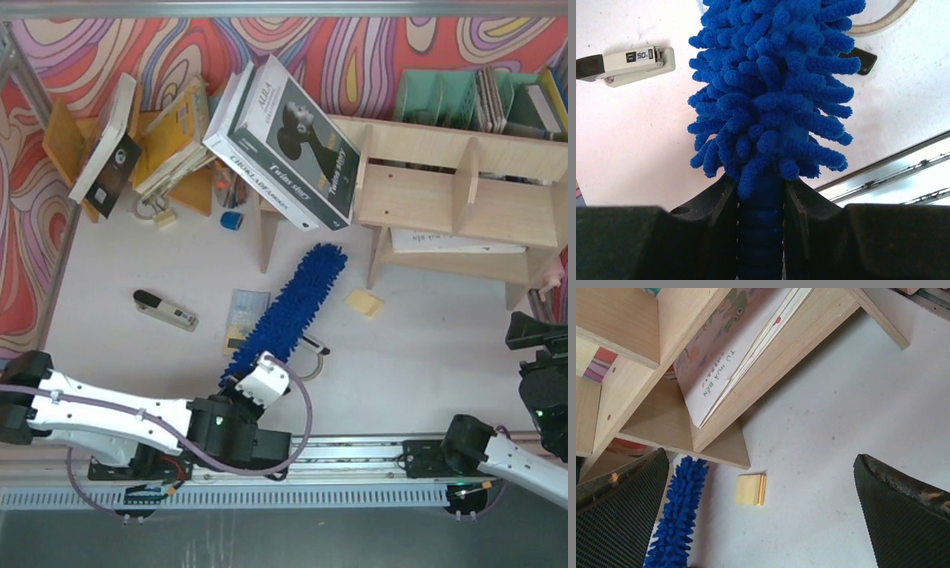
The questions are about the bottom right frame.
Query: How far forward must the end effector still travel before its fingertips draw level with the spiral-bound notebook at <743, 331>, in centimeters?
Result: 28.5 cm
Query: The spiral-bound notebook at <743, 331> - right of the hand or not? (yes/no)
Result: no
